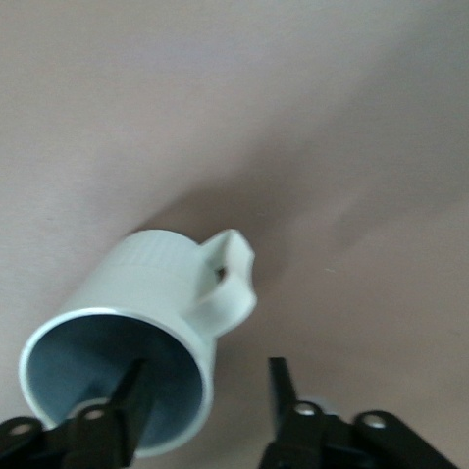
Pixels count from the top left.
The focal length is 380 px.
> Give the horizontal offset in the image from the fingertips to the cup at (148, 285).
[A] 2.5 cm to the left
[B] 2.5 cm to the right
A
